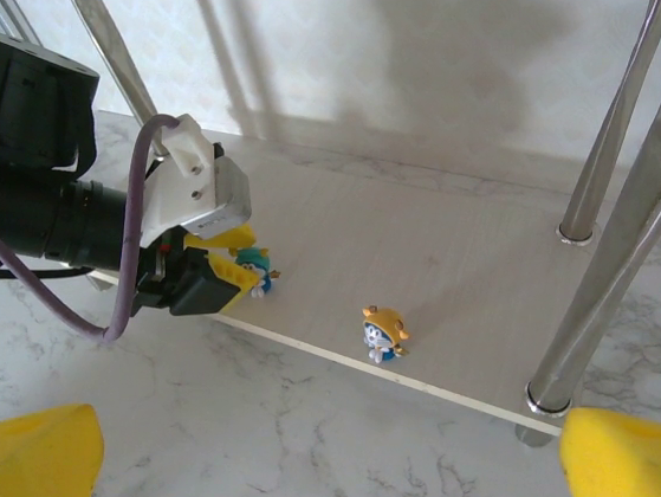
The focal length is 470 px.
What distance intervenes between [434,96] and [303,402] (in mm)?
344

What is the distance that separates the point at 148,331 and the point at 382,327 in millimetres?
272

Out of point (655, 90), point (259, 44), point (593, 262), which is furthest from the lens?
point (259, 44)

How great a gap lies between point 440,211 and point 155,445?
33.2 cm

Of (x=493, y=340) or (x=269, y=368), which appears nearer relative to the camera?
(x=493, y=340)

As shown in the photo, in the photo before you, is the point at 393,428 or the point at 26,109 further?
the point at 393,428

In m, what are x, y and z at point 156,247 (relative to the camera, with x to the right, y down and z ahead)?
(-0.115, 0.000, 0.307)

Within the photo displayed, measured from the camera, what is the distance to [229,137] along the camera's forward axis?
68.4cm

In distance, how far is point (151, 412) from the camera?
0.419 m

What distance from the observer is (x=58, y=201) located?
0.275 meters

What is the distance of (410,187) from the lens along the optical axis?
1.547 feet

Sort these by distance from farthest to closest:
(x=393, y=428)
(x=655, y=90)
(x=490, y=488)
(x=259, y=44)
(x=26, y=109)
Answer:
(x=259, y=44) > (x=655, y=90) > (x=393, y=428) > (x=490, y=488) > (x=26, y=109)

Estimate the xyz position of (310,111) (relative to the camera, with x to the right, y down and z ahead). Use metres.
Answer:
(-0.026, -0.174, 0.594)

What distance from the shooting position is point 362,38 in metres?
0.488

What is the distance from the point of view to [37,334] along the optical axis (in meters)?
0.494

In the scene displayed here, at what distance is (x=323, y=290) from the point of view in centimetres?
40.2

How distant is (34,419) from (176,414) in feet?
1.186

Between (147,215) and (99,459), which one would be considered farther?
(147,215)

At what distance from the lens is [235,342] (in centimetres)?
45.5

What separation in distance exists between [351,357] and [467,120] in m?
0.302

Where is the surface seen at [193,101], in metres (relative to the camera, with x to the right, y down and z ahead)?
(-0.199, -0.213, 0.672)

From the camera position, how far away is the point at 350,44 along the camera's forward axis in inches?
19.62

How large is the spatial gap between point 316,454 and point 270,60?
43.9cm
